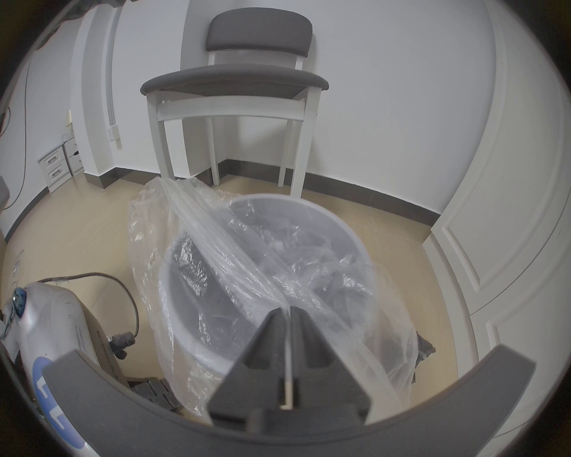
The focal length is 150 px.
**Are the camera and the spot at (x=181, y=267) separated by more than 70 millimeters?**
yes

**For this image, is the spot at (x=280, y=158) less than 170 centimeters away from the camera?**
yes

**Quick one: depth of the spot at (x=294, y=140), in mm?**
656 millimeters

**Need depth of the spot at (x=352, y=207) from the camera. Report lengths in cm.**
72.6 centimeters

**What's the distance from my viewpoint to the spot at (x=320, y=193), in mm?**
781 millimeters

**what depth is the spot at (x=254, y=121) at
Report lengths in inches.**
24.8 inches

